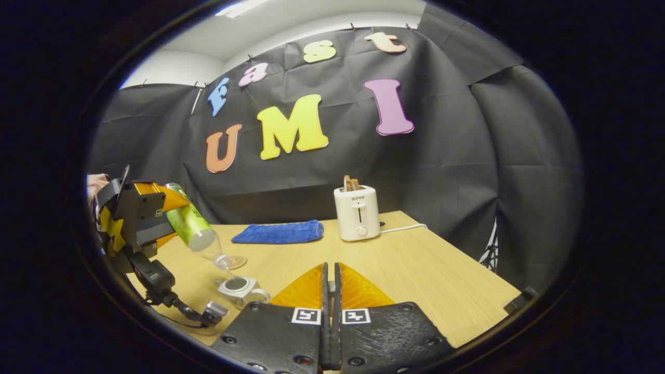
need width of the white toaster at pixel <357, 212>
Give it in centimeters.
Somewhere near 12.0 cm.
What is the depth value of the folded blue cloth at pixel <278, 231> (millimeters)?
580 mm, roughly.
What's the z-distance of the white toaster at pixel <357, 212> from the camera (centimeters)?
It's about 46.2 cm away.
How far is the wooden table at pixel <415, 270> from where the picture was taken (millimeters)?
About 263 mm.
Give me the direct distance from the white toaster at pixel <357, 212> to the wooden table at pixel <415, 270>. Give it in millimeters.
About 247 mm, straight-line.
